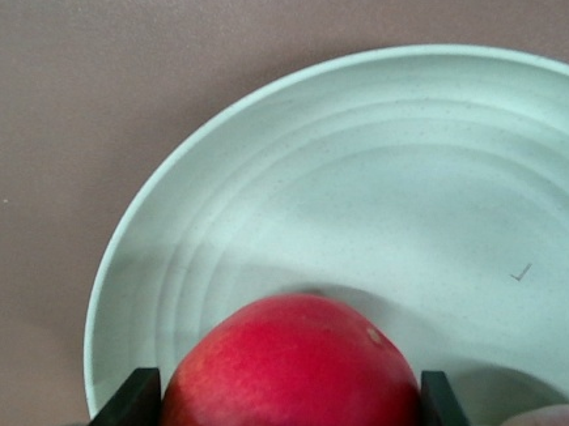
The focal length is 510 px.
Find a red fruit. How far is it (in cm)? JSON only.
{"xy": [293, 410], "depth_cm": 12.6}
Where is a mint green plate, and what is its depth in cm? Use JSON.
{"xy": [495, 214], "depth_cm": 16.9}
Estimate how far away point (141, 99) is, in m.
0.171
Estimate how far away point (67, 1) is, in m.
0.164
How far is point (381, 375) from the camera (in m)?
0.139
